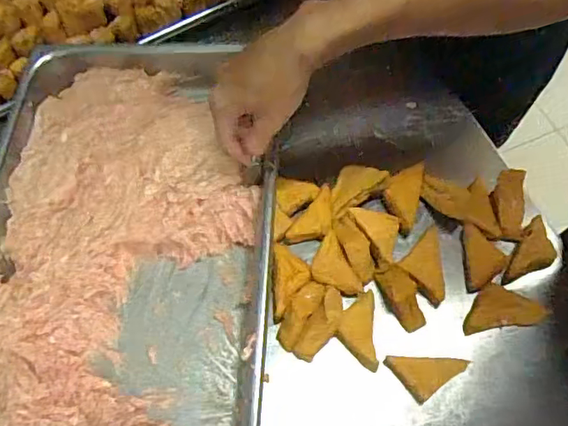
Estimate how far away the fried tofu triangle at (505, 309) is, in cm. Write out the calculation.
Edges: (462, 324), (547, 312)
Physical size ≈ 9.0 cm
Apparent size = √((547 - 462)² + (324 - 312)²) = 86 px
Focal length ≈ 510 px
Depth = focal length × physical size / apparent size = 510 × 9.0 / 86 = 53.4 cm
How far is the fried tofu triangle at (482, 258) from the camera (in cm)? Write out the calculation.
Edges: (467, 223), (474, 292)
Physical size ≈ 7.6 cm
Apparent size = √((474 - 467)² + (292 - 223)²) = 69 px
Depth = focal length × physical size / apparent size = 510 × 7.6 / 69 = 56.2 cm
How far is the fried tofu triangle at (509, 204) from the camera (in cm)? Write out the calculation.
Edges: (510, 169), (508, 239)
Physical size ≈ 7.7 cm
Apparent size = √((510 - 508)² + (239 - 169)²) = 70 px
Depth = focal length × physical size / apparent size = 510 × 7.7 / 70 = 56.1 cm
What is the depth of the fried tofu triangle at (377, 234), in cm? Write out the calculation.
Edges: (352, 207), (392, 262)
Physical size ≈ 7.5 cm
Apparent size = √((392 - 352)² + (262 - 207)²) = 68 px
Depth = focal length × physical size / apparent size = 510 × 7.5 / 68 = 56.2 cm
